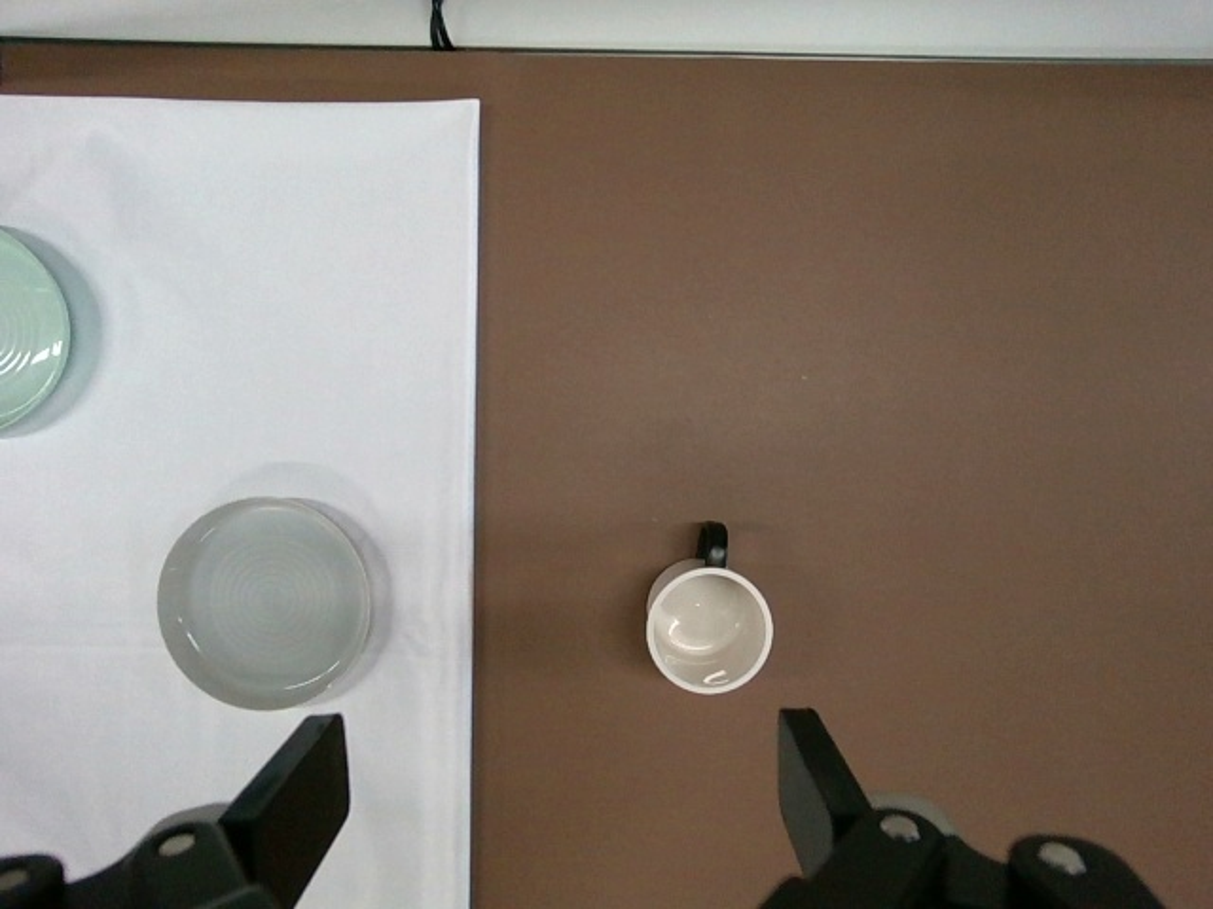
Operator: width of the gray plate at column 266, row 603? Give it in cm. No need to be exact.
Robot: About 19 cm.
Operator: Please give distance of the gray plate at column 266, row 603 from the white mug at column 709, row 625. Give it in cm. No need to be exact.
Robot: About 39 cm.
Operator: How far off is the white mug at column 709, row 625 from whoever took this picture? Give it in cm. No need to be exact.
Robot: About 63 cm.
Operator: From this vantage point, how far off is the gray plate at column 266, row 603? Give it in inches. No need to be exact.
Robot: About 25 in.
